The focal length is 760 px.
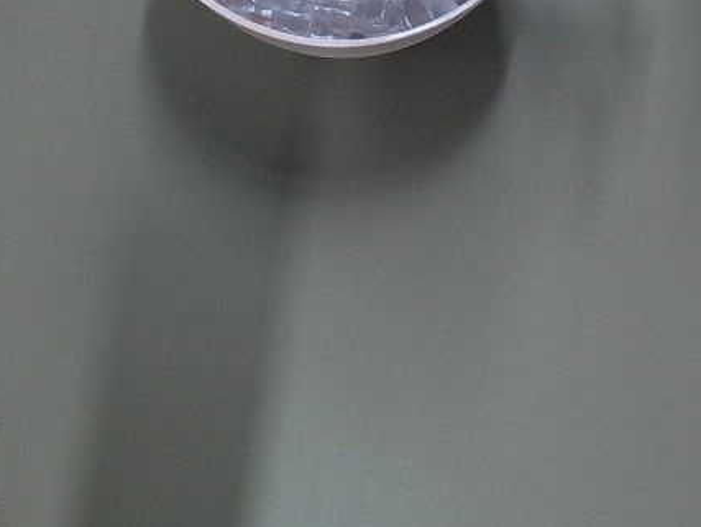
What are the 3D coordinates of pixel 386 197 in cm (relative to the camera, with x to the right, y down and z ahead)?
(2.0, -3.6, 41.8)

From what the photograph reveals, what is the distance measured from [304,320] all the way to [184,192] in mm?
97

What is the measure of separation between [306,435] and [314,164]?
0.484 ft

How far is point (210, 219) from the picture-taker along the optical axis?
1.375 feet

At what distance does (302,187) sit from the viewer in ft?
1.375

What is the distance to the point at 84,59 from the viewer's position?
42.4 cm

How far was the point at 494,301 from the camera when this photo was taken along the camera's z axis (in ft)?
1.360

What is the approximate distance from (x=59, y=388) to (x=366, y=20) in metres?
0.254

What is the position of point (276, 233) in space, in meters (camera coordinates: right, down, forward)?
(-0.041, -0.016, 0.418)

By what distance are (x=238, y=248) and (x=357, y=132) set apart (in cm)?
9.2

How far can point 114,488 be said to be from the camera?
1.357ft

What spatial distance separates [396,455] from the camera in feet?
1.351

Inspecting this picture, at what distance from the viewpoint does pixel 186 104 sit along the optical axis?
422 mm

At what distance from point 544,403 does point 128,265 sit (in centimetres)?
23.8

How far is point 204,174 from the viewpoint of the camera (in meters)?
0.420

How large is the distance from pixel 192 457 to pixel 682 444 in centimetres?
26.3

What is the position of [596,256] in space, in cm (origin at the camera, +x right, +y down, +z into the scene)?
(13.5, -0.4, 41.4)

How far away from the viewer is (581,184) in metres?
0.416
